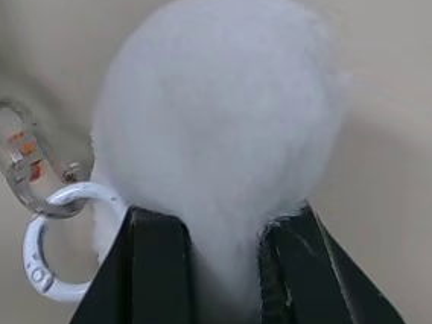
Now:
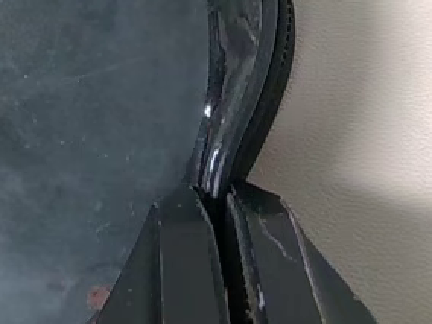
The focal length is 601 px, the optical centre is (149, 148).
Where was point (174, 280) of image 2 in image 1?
on the gripper
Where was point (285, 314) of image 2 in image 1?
on the gripper
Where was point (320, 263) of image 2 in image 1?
on the gripper
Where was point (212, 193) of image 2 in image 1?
on the gripper
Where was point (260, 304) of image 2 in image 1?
on the gripper
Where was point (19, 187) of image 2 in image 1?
out of view
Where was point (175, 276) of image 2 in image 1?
on the gripper
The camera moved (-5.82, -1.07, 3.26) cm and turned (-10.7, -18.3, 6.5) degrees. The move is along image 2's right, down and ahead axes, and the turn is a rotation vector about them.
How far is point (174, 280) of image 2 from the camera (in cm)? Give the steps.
Same point in image 1: it moves with the camera, so can't triangulate
Depth by eye ≈ 7.0 cm
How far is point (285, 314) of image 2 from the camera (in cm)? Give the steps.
Same point in image 1: it moves with the camera, so can't triangulate
Depth by eye ≈ 6.6 cm
